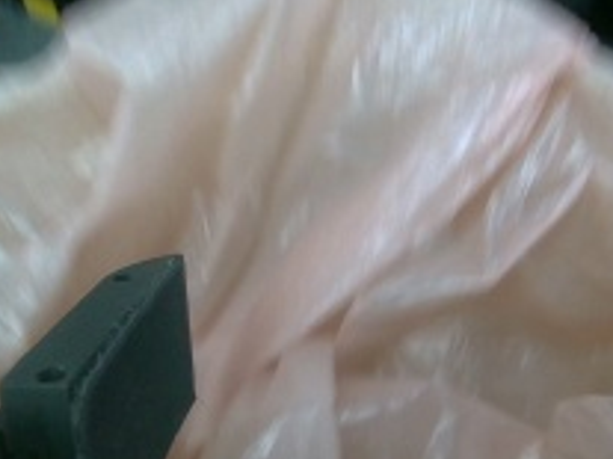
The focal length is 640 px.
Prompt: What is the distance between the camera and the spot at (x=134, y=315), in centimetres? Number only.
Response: 8.1

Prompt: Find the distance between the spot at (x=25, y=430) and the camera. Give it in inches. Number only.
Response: 2.6

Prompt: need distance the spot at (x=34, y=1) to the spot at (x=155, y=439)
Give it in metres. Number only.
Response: 1.548

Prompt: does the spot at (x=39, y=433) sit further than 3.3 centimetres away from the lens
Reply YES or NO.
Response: YES

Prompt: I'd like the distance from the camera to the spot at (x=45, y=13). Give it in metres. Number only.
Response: 1.427

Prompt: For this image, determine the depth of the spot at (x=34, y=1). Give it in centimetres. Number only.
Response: 143.1

